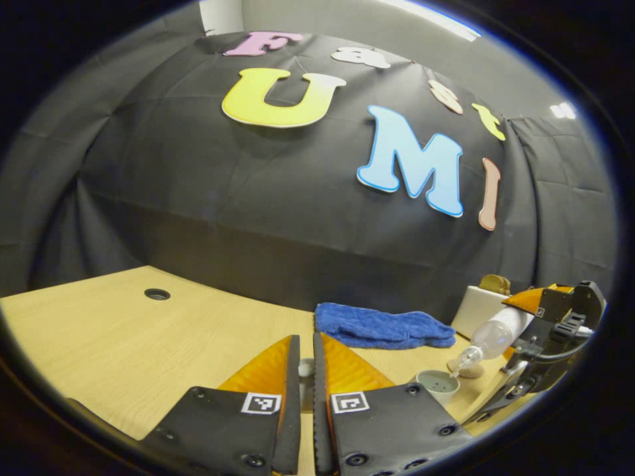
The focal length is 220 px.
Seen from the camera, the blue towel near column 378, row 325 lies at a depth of 432mm.
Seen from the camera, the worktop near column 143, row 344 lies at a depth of 173mm.
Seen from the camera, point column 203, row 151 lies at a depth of 458mm.
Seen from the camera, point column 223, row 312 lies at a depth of 379mm.
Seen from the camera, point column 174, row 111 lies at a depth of 435mm.
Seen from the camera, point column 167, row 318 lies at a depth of 267mm.
